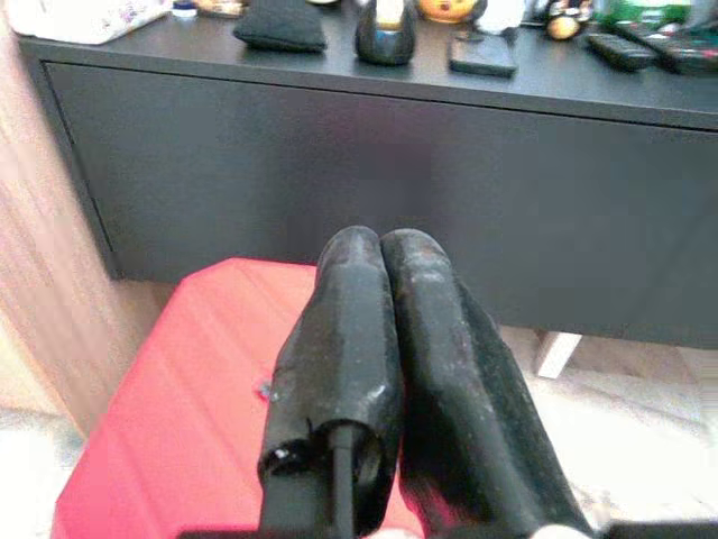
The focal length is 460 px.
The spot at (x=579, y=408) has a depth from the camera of 86.9 centimeters.
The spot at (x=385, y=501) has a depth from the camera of 6.3 centimeters.
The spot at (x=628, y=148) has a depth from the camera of 47.9 centimeters.
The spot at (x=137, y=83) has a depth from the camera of 49.1 centimeters.
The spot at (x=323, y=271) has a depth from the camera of 7.4 centimeters.
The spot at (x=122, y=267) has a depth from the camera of 67.8 centimeters.
